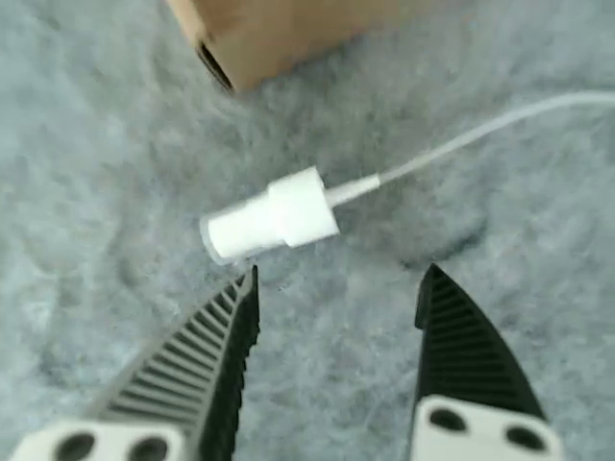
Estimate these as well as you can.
distance from camera to the spot at (55,203)? 14.8 centimetres
I'd like to know which is nearer the camera: the spot at (370,186) or the spot at (235,374). The spot at (235,374)
Checking: how far is the spot at (370,186) from the spot at (604,422)? 11.5 centimetres
how far the spot at (55,203) from the spot at (544,133) 16.5 centimetres
Give the depth of the spot at (324,381) relative to the camera. 14.9 centimetres
Where along the depth axis is the spot at (544,133), counting from the camera? 14.3 centimetres
how far between the spot at (213,122) and the spot at (235,374) 8.4 centimetres
